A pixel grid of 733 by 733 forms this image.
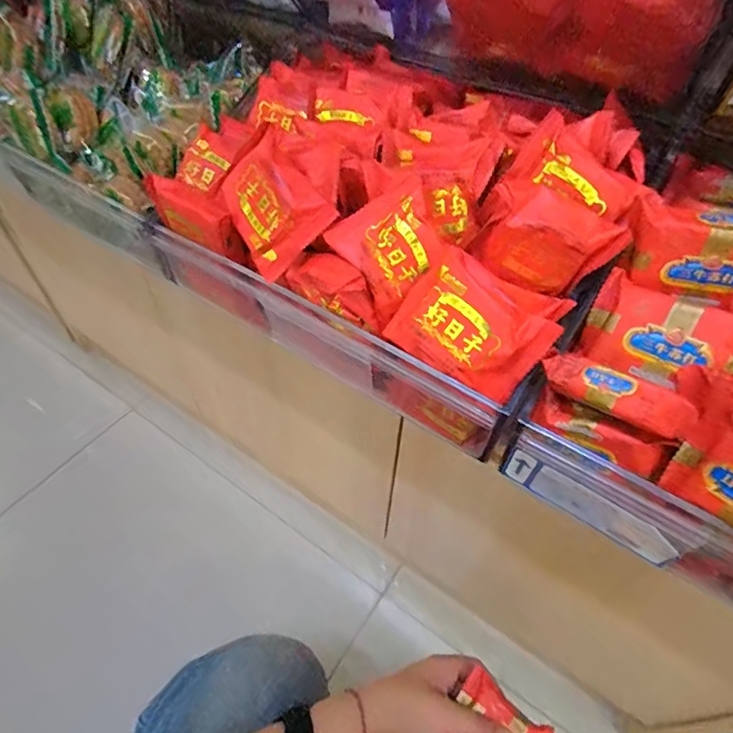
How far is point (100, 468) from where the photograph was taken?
36.41 inches

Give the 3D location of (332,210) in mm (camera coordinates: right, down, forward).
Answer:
(-21, -95, 300)

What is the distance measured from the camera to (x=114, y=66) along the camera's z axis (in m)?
0.44

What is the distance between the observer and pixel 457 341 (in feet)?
0.89

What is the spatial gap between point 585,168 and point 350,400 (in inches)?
13.58

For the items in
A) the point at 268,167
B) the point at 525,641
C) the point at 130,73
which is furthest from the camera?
the point at 525,641

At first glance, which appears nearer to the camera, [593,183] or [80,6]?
[593,183]

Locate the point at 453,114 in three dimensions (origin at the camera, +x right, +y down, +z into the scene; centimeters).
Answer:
(5.7, -16.5, 32.2)

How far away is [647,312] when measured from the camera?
0.26m

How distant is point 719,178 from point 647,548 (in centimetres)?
22.9

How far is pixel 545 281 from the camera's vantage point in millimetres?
286

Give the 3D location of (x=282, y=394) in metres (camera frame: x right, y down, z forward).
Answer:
(-0.113, 0.038, 0.655)

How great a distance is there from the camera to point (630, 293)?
263mm

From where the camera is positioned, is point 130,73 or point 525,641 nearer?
point 130,73

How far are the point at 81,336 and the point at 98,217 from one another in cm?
62.0

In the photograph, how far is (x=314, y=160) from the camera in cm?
31.1

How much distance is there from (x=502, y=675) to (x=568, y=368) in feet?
2.16

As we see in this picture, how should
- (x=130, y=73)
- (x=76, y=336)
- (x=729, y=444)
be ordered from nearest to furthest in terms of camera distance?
(x=729, y=444) → (x=130, y=73) → (x=76, y=336)

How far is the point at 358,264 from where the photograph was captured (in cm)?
29.0

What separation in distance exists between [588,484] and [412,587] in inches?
22.59

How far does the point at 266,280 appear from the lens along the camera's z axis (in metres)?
0.32

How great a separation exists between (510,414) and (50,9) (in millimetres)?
534

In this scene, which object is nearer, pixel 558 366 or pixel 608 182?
pixel 558 366
